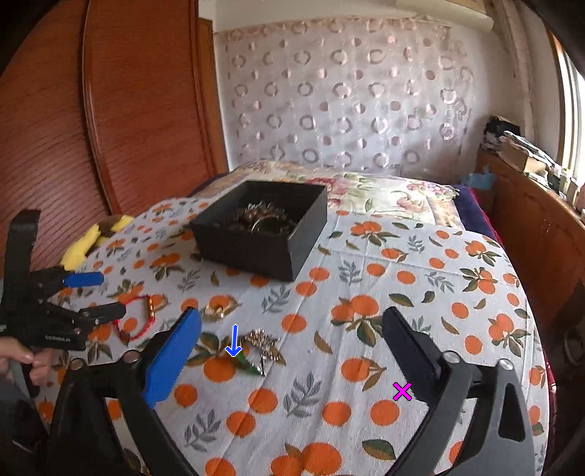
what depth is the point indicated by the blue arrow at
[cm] approximately 16.7 centimeters
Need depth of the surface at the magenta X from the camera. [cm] approximately 12.7 centimeters
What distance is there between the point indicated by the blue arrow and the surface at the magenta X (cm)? approximately 13.7 centimeters
